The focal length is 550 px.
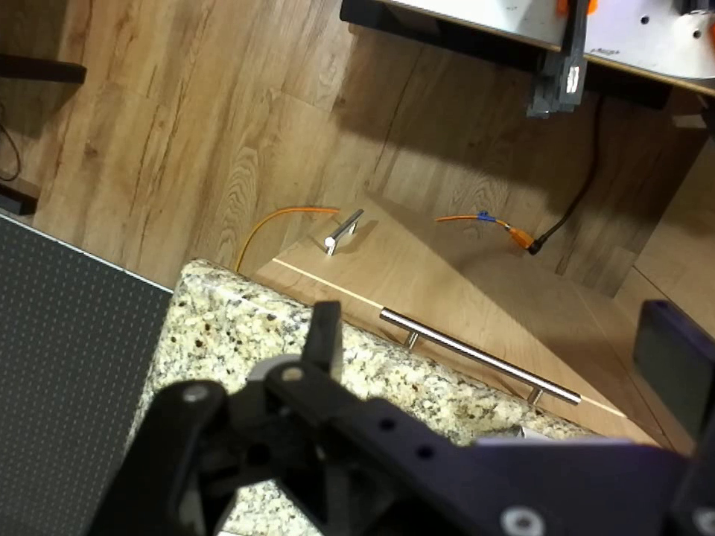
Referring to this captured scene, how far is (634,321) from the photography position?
3.134 ft

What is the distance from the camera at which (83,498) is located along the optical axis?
1.621m

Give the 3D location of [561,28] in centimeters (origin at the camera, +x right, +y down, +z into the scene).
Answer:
(17.2, -20.3, 45.3)

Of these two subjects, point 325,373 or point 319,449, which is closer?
point 319,449

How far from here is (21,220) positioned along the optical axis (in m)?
1.429

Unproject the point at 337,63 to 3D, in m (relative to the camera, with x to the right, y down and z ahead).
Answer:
(-0.041, -0.439, 1.178)

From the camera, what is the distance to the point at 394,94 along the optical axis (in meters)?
1.172

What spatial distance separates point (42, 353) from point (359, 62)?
1131mm

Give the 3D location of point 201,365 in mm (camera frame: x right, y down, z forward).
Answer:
(-127, 80, 457)

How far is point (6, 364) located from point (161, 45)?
0.965m

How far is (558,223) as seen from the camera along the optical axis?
117.6 cm

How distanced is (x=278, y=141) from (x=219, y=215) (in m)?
0.232

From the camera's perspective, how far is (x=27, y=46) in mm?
1312

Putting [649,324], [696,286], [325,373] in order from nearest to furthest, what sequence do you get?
1. [325,373]
2. [649,324]
3. [696,286]

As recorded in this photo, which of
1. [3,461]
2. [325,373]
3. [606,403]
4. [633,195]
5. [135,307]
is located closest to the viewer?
[325,373]

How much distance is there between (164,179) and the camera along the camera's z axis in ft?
4.357

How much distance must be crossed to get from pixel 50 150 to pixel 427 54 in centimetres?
92.9

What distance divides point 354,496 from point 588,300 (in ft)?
3.137

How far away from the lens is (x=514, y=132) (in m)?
1.143

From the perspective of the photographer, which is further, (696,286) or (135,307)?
(135,307)

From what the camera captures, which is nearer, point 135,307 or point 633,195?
point 633,195

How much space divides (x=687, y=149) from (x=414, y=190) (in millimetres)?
567

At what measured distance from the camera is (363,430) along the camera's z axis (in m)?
0.091
